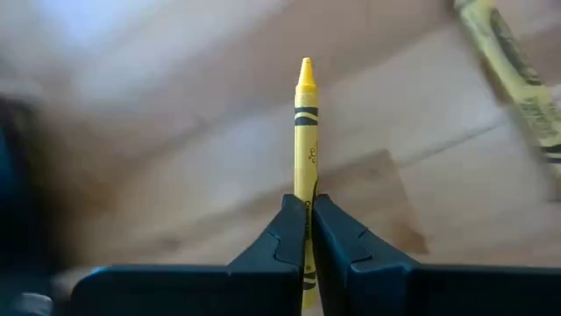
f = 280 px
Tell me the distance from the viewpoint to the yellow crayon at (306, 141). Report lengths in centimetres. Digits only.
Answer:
9.9
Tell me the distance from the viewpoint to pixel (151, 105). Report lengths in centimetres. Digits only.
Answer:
13.0
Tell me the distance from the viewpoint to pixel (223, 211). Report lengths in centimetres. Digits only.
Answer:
12.5
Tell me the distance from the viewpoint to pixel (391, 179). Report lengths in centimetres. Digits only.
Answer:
10.9
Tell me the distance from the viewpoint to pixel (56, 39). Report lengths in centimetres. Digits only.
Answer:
13.9
